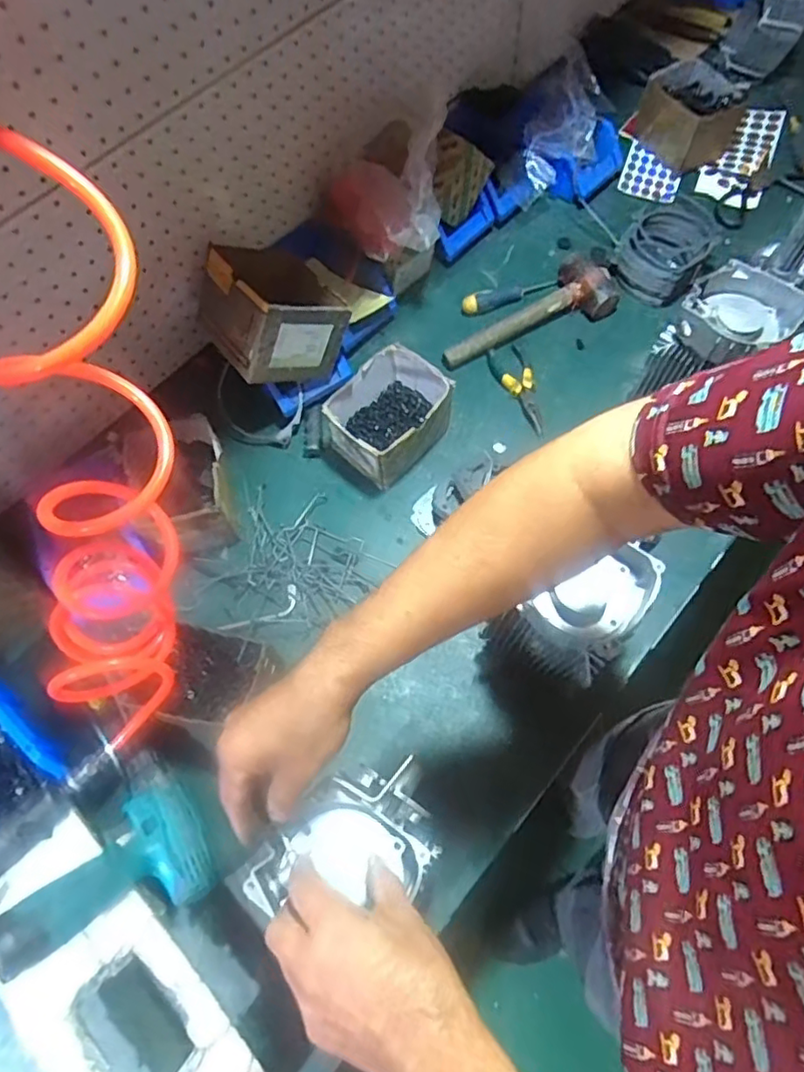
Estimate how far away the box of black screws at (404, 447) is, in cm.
82.0
